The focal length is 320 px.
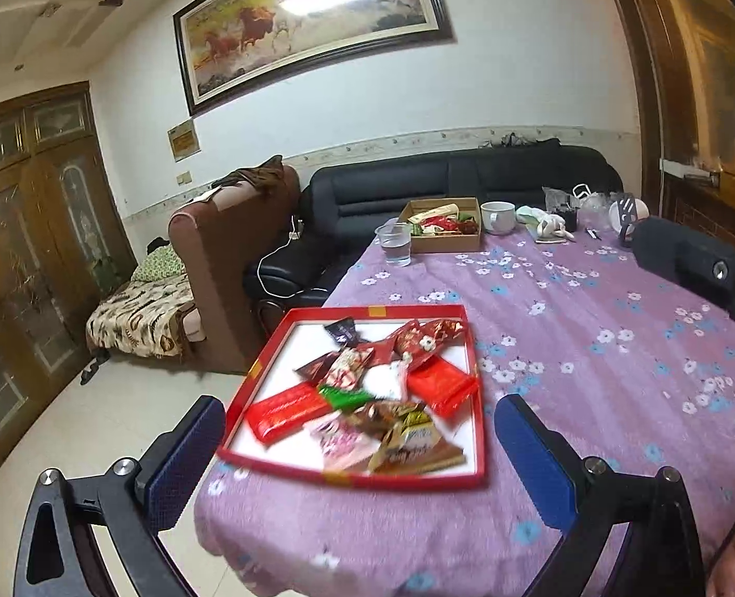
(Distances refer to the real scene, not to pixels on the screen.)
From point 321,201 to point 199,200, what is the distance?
2.417 feet

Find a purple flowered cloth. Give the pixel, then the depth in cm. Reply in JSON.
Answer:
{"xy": [582, 336], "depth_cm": 36.5}

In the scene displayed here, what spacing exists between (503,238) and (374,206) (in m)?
1.12

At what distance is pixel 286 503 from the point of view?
0.24 m

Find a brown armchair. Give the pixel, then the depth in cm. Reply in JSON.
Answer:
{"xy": [219, 254], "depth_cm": 131.9}

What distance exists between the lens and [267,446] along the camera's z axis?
0.30 metres

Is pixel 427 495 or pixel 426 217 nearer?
pixel 427 495

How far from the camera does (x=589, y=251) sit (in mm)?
568

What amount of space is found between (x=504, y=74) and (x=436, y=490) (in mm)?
2024

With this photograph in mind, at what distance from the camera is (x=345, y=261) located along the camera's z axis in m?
1.67

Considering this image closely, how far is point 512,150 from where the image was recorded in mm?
1512

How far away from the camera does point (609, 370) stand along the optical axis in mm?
303

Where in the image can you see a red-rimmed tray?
(466, 348)

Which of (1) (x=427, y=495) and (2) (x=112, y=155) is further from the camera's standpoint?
(2) (x=112, y=155)

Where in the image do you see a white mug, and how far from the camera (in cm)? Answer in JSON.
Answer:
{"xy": [496, 217], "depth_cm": 68.2}

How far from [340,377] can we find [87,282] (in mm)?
3089

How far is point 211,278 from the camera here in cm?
129.1

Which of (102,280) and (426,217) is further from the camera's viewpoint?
(102,280)

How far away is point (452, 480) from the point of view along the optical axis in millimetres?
225

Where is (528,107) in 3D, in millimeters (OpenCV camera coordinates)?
(954, -1127, 1476)

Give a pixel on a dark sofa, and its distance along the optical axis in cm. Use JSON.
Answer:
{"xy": [458, 176], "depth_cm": 157.0}

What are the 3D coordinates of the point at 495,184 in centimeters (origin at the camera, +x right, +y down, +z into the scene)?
(67.4, -60.2, 152.1)

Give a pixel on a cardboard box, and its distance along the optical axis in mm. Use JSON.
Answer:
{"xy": [445, 241], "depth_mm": 664}
